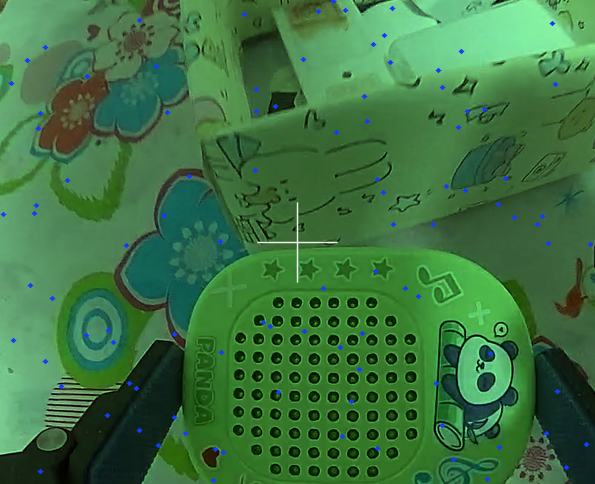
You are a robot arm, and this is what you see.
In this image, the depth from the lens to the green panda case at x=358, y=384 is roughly 10.8 centimetres.
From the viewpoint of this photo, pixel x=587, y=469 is 6.8 centimetres away.
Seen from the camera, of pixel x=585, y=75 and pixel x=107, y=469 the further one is pixel x=585, y=75.
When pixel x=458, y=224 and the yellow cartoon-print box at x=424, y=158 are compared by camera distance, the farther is pixel x=458, y=224.
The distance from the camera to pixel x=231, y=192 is 14.2 centimetres.
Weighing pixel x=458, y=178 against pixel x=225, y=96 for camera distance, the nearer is pixel x=225, y=96.
